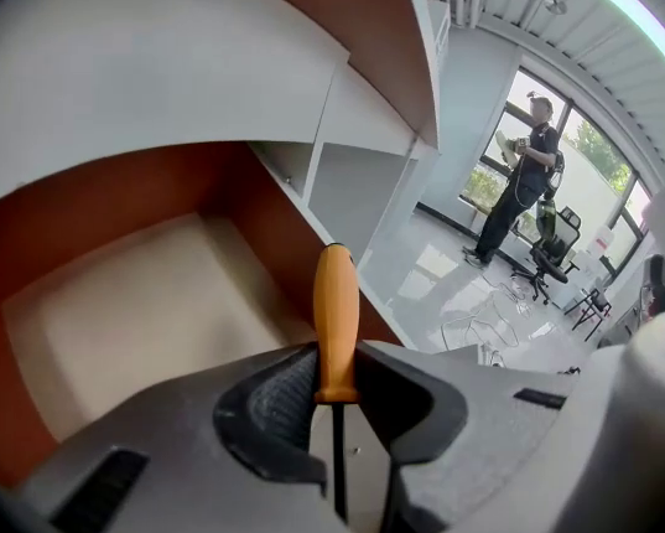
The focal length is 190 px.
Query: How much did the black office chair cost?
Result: Can't tell from the photo.
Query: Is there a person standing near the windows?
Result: Yes, a person is standing near the windows.
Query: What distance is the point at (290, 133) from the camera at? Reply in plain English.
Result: The point at (290, 133) sits about 10.4 cm away.
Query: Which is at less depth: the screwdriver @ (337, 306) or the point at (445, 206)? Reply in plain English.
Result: The screwdriver @ (337, 306) is in front.
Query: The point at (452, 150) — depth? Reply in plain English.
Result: It's 194.9 cm away.
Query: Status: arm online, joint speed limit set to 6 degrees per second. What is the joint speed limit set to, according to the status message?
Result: The joint speed limit is set to 6 degrees per second.
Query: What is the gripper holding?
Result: A screwdriver with an orange handle.
